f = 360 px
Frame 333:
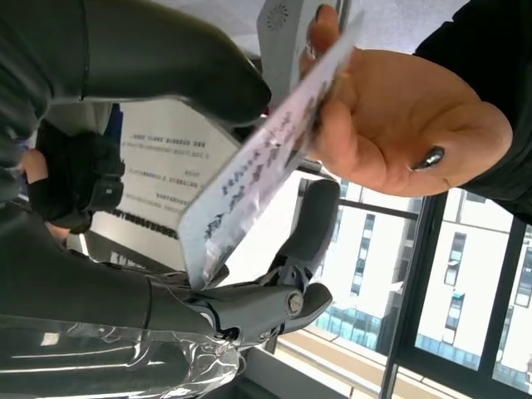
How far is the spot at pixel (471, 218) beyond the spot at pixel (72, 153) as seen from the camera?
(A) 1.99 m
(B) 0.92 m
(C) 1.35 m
C
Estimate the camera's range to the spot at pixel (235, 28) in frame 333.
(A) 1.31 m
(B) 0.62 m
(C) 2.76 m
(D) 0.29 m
C
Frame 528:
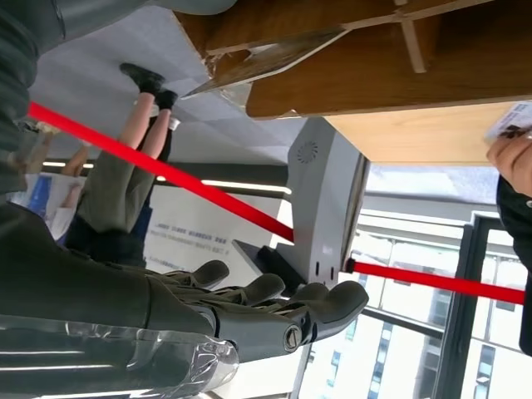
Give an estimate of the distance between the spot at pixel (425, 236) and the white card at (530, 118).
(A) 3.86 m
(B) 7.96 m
A
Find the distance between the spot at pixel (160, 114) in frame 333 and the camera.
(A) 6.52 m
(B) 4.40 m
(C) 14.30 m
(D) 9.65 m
B
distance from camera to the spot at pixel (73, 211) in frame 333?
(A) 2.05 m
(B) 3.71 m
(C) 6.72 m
A
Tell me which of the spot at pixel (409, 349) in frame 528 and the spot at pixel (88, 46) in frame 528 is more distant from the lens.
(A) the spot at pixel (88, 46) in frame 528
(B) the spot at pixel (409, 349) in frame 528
B
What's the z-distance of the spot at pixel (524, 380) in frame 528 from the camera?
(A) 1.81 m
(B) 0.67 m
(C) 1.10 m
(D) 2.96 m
D
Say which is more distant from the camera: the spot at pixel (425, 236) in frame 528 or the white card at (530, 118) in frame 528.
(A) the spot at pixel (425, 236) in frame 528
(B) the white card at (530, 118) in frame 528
A
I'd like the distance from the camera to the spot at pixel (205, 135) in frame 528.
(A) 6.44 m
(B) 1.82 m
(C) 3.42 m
C
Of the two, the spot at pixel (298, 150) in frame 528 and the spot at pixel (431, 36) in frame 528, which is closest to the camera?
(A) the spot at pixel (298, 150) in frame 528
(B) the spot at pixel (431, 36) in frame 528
B
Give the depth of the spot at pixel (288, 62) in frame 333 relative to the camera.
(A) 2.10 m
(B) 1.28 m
B
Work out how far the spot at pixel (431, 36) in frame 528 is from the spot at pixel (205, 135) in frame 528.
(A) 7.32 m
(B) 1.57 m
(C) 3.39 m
C
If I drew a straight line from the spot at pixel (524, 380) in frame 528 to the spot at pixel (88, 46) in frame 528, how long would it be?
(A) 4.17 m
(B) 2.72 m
A
